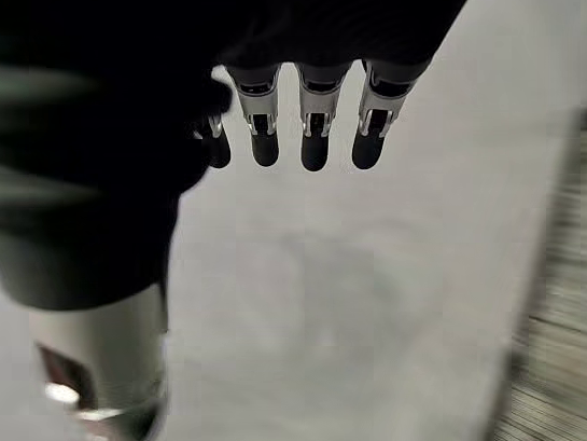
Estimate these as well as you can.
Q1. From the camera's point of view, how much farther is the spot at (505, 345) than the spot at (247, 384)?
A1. 25.7 centimeters

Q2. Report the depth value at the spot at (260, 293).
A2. 30.4 centimeters

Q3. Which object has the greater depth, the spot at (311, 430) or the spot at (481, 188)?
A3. the spot at (481, 188)

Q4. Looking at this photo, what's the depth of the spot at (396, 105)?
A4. 14.4 centimeters

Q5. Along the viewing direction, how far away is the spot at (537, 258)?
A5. 59.2 centimeters

